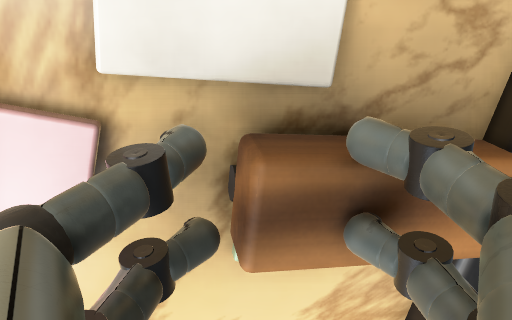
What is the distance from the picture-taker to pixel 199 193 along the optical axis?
169mm

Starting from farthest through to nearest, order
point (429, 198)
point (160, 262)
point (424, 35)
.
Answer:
point (424, 35), point (160, 262), point (429, 198)

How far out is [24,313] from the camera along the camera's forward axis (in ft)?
0.178

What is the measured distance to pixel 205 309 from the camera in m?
0.196

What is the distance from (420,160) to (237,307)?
13.7 cm

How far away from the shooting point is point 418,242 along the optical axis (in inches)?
4.72

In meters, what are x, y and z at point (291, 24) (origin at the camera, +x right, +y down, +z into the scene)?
(0.013, -0.050, 0.141)

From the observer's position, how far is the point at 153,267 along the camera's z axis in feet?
0.393

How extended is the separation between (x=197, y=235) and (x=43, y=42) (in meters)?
0.086

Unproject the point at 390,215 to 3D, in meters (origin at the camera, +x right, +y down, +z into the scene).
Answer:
(0.053, 0.022, 0.149)

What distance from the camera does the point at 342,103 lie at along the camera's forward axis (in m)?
0.168

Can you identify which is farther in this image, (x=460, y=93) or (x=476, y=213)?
(x=460, y=93)

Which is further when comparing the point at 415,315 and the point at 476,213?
the point at 415,315

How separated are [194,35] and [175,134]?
40 millimetres

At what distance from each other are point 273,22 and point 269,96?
31 millimetres

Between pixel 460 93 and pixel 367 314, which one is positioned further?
pixel 367 314

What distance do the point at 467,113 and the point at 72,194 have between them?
0.583 ft

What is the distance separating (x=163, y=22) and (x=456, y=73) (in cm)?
13.2

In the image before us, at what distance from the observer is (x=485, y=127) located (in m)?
0.191

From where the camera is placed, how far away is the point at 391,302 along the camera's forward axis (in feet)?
0.745

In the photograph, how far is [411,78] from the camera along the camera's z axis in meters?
0.171

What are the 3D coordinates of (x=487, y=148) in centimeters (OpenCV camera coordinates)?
(10.0, -0.5, 16.5)

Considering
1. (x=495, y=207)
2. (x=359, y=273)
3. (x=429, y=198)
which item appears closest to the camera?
(x=495, y=207)
